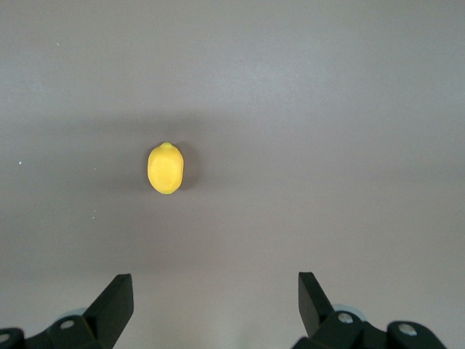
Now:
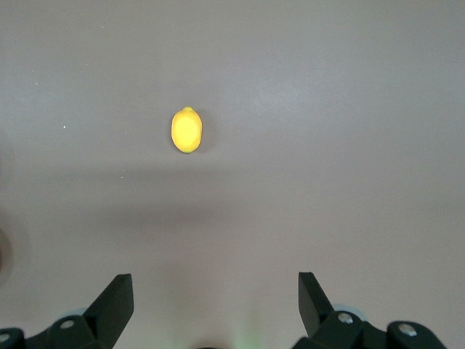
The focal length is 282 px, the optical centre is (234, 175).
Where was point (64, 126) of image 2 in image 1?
[19, 162]
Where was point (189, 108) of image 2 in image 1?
[168, 145]
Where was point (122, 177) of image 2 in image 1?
[93, 217]
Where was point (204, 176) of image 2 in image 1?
[188, 215]
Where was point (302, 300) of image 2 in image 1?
on the gripper
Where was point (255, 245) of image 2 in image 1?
[245, 284]
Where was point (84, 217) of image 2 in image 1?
[53, 261]
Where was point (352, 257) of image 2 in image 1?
[347, 292]
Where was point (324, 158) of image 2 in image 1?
[321, 193]
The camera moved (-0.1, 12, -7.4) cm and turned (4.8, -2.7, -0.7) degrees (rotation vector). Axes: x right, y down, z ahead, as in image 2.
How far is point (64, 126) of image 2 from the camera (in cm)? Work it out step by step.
Match in image 1: (19, 162)
Lens distortion: small
With the camera's turn undone = (19, 162) rotated by (-4.8, 2.7, 0.7) degrees = (39, 183)
Disparity in y = 183 - 126 = 57 px
Pixels from centre = 183 - 175 = 8 px
Depth = (focal length * move down - pixels from centre * move ahead) / disparity = (282 * 12 - 8 * (-7.4)) / 57 = (3384 - (-59.2)) / 57 = 3443.2 / 57 = 60.4 cm
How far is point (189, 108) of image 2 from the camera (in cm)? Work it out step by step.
Match in image 1: (168, 145)
Lens distortion: small
With the camera's turn undone = (168, 145) rotated by (-4.8, 2.7, 0.7) degrees = (182, 168)
Disparity in y = 168 - 108 = 60 px
Pixels from centre = 168 - 175 = -7 px
Depth = (focal length * move down - pixels from centre * move ahead) / disparity = (282 * 12 - (-7) * (-7.4)) / 60 = (3384 - 51.8) / 60 = 3332.2 / 60 = 55.5 cm
